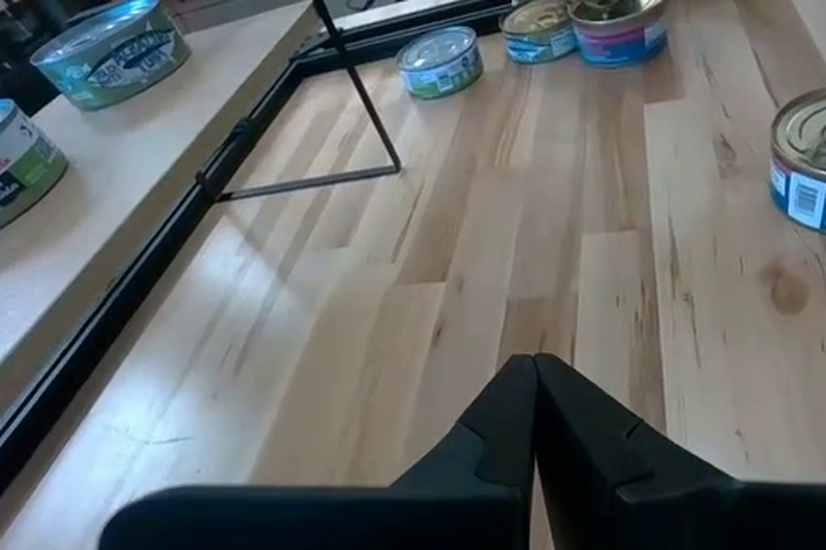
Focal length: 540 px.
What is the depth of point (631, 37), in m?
0.452
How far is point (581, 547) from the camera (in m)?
0.072
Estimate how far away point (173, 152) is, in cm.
25.1
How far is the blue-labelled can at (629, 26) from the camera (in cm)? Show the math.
Actual span ≈ 7.7 cm
Edges: (575, 26), (665, 26)
Span in the image = 665 − 575 = 90 px
Distance = focal length × actual span / span in the image = 540 × 7.7 / 90 = 46.2 cm
